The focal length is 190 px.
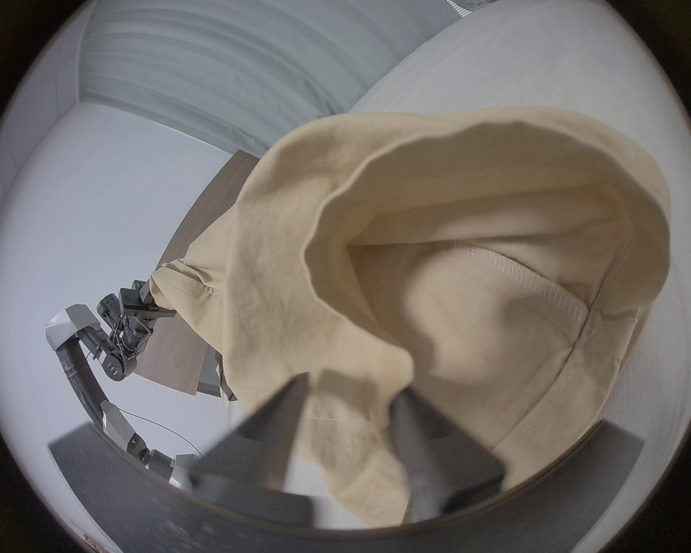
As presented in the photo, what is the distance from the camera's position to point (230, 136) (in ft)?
3.211

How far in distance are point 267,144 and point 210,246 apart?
1.285 meters

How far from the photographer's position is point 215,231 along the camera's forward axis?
0.187m

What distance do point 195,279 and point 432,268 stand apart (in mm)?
261

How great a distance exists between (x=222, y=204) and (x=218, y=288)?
1045mm

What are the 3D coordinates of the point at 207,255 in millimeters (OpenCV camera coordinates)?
(-167, -27, 194)

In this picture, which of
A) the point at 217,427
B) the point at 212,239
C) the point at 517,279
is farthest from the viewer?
the point at 217,427

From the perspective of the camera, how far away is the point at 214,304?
19.0 centimetres

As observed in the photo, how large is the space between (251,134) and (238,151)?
0.156m

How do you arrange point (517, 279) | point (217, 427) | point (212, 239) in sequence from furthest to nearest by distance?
point (217, 427) > point (212, 239) > point (517, 279)

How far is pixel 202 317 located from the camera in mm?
180

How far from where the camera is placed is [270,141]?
1.040 m

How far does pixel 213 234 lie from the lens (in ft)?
0.616

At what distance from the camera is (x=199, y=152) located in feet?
3.171

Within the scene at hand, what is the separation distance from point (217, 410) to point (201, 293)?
911mm

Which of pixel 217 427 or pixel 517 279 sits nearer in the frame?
pixel 517 279

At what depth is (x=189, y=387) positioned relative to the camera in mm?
629

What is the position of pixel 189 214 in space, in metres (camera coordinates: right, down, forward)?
(-0.868, -0.352, 0.821)

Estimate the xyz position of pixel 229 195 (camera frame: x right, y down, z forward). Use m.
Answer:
(-0.711, -0.504, 0.981)

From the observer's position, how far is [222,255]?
0.183 m

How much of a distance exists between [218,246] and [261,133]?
1290mm
